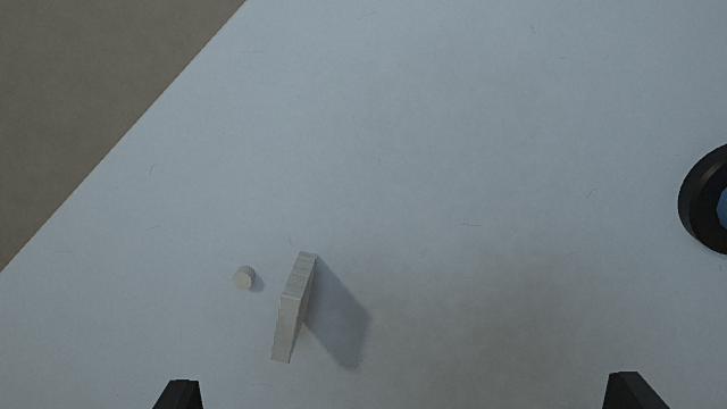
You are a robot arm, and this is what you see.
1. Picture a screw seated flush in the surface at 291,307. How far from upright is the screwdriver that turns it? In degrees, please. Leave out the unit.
0
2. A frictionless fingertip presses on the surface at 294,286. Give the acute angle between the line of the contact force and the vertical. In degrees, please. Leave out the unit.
90
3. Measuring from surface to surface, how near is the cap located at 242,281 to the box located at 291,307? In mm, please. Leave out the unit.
35
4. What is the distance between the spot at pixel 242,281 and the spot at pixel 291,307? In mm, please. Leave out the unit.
87
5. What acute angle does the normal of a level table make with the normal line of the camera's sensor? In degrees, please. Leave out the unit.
20
